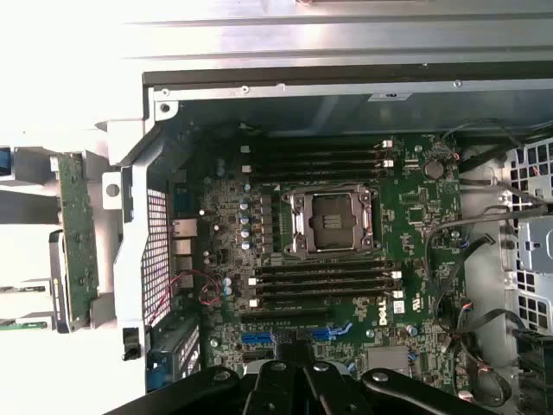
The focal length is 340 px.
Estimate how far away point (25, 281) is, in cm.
35.3
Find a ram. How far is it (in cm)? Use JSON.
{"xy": [17, 326], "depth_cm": 34.3}
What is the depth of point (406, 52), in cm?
38.8
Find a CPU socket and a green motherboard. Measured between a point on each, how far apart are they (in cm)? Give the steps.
CPU socket: at (333, 220), depth ≈ 36.0 cm
Green motherboard: at (415, 216), depth ≈ 36.5 cm
Gap in the image plane ≈ 9.0 cm
Depth gap = 36.5 - 36.0 = 0.5 cm
Straight-line distance = √(gap in the image plane² + depth gap²) = √(9.0² + 0.5²) = 9.0 cm
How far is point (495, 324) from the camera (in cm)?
37.7
